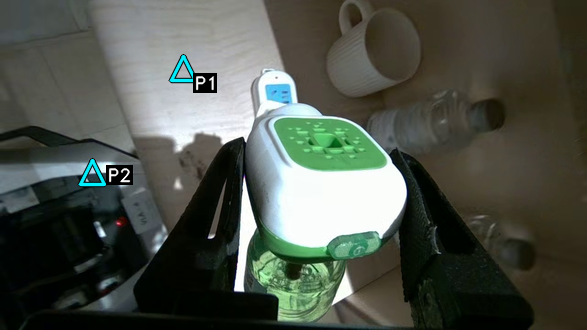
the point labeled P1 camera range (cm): 36
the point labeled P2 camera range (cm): 78
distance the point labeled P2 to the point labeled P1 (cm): 59
